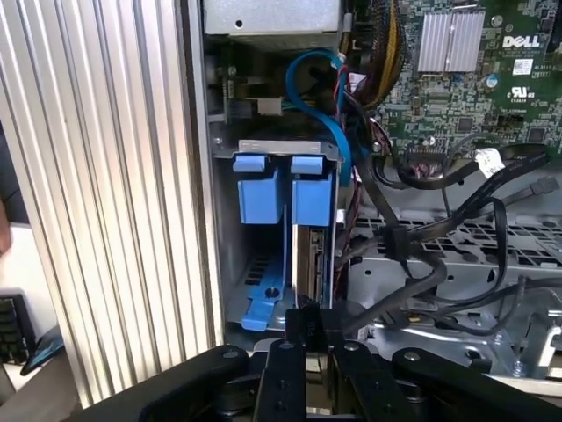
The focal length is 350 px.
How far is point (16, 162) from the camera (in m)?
0.393
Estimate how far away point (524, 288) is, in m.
0.223
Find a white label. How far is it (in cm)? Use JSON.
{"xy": [488, 158], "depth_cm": 19.9}
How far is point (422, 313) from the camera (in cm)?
25.2
